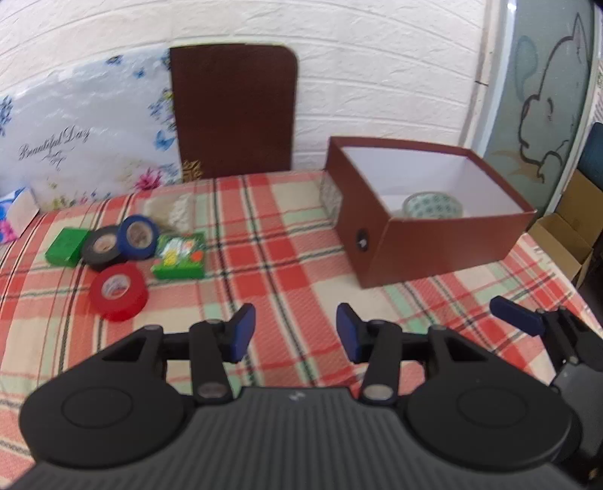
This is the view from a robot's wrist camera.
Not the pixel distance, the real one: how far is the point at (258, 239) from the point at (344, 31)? approx. 16.2 inches
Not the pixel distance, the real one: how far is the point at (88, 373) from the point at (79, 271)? approx. 13.2 inches
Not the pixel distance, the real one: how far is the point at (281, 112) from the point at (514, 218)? approx. 16.1 inches
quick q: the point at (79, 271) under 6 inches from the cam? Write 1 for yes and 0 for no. 0
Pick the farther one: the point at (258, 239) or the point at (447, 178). the point at (447, 178)
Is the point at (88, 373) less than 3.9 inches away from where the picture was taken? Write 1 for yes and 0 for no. 1
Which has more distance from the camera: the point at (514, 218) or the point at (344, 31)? the point at (344, 31)
